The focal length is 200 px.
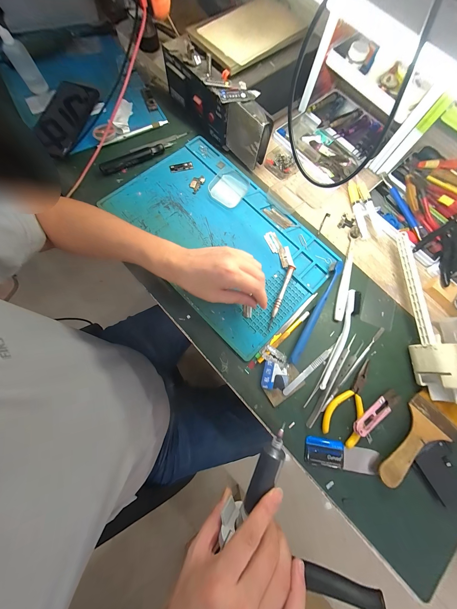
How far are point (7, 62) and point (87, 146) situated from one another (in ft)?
0.813

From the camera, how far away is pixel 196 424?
0.551 m

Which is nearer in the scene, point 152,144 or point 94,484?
point 94,484

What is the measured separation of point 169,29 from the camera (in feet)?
1.489

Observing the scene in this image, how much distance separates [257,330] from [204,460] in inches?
15.89

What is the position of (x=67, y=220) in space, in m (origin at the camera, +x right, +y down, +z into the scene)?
(-0.215, -0.113, 0.274)

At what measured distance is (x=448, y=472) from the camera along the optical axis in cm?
28.3

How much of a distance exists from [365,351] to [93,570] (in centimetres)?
138.9

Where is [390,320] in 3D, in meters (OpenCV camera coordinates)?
(0.273, 0.028, 0.345)

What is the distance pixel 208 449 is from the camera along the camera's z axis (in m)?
0.506

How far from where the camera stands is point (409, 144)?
1.157ft

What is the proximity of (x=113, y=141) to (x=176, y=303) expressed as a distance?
352 millimetres

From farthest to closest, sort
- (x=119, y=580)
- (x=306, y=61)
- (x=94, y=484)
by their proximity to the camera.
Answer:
(x=119, y=580)
(x=306, y=61)
(x=94, y=484)

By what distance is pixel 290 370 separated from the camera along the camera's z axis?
31.3 cm

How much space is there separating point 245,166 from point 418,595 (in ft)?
2.272

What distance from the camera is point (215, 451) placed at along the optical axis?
505 millimetres

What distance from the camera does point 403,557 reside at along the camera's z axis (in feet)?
0.879

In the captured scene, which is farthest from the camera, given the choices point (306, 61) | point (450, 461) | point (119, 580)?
point (119, 580)

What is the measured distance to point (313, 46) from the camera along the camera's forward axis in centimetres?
35.0

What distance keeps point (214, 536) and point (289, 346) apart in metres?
0.239

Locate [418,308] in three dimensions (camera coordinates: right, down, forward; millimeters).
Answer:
(300, 7, 323)

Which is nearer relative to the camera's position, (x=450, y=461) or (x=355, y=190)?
(x=450, y=461)

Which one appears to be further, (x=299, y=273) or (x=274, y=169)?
(x=274, y=169)
